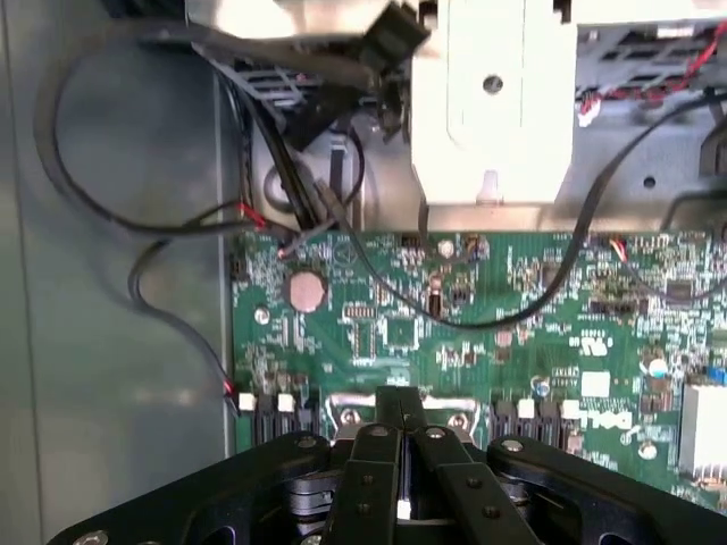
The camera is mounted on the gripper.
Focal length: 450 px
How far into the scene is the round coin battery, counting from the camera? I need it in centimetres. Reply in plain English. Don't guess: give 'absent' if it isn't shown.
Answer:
Relative to the camera, the round coin battery sits at a depth of 22.9 cm.
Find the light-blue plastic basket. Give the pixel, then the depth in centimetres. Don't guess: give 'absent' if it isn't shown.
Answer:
absent
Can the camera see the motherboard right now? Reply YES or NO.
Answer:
YES
